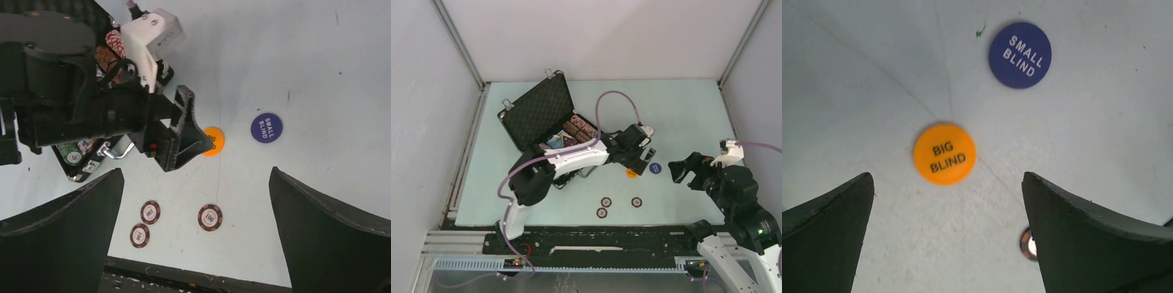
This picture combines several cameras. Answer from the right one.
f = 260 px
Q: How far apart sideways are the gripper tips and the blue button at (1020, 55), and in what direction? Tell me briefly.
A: Something like 54 millimeters right.
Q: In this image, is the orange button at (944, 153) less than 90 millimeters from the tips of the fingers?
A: Yes.
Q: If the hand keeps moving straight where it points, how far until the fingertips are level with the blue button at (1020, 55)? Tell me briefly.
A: It's 95 millimeters.
